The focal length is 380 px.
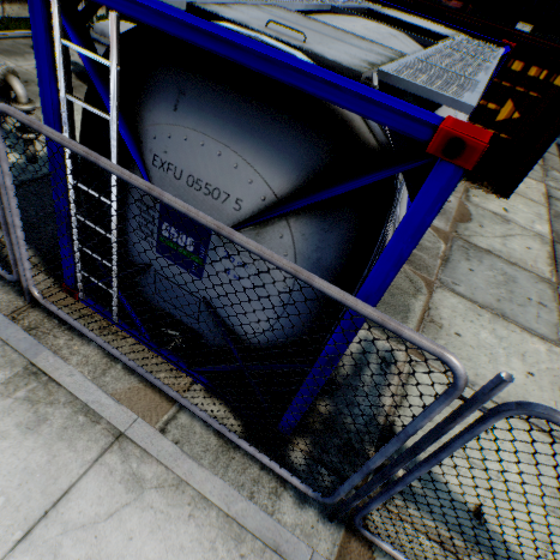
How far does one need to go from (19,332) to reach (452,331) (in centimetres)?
551

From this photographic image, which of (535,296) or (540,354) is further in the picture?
(535,296)

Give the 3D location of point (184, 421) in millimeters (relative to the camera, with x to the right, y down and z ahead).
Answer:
(-920, 1345, 3535)

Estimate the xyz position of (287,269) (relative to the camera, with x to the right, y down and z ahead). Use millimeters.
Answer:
(31, -57, 2147)

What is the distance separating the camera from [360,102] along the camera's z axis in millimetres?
1924

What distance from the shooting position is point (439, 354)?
1.99 metres

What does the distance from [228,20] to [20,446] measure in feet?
11.8

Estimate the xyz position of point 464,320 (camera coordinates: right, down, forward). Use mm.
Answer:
(2731, 621, 6015)

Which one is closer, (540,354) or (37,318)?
(37,318)

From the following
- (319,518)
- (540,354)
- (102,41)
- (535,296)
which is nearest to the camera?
(319,518)

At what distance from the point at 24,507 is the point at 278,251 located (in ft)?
8.82

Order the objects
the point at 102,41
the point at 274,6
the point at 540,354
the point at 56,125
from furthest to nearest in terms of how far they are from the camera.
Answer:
the point at 102,41
the point at 540,354
the point at 274,6
the point at 56,125

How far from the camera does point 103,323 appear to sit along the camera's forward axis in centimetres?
405

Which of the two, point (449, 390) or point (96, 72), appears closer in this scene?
point (449, 390)

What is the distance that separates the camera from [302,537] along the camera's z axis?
3136mm

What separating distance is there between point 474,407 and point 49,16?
356 centimetres

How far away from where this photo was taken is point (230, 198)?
259 cm

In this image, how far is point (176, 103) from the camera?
8.24 feet

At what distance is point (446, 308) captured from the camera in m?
6.11

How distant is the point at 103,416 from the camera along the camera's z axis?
3.33 metres

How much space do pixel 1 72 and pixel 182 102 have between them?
4415mm

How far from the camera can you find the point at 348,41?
3143 mm

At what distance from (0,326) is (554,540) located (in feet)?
19.0
